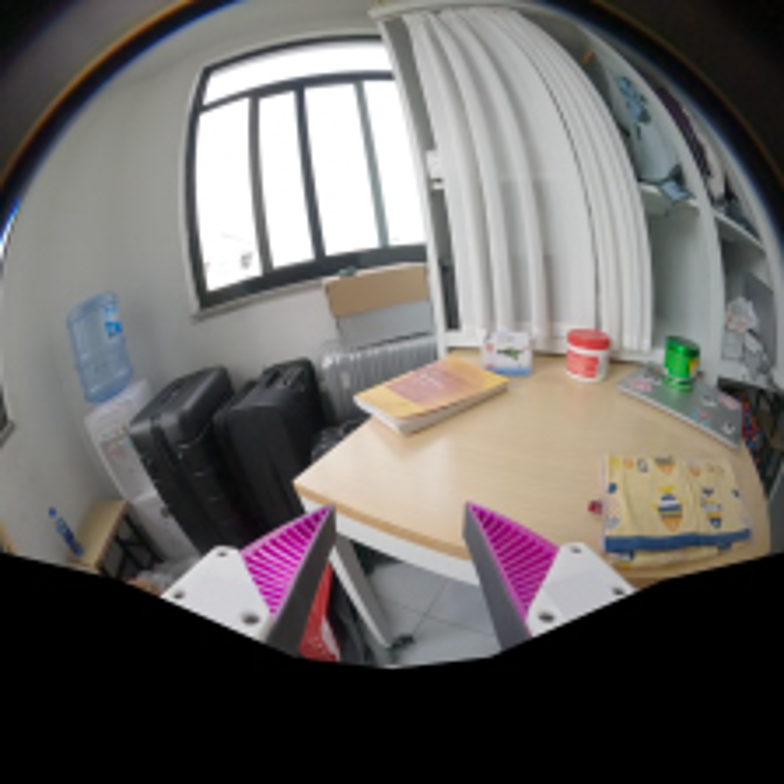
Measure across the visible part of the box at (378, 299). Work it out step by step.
Actual size ≈ 21.8 cm
Opposite edges: (373, 272), (387, 337)
Size in the image = √((387 − 373)² + (337 − 272)²) = 66 px
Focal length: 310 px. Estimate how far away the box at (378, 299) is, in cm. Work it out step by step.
Depth = focal length × actual size / size in the image = 310 × 21.8 / 66 = 102.4 cm
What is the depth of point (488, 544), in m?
0.11
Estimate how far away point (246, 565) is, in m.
0.09
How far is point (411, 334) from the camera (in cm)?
102.0
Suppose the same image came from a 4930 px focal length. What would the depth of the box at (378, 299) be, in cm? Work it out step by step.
Depth = focal length × actual size / size in the image = 4930 × 21.8 / 66 = 1628.4 cm
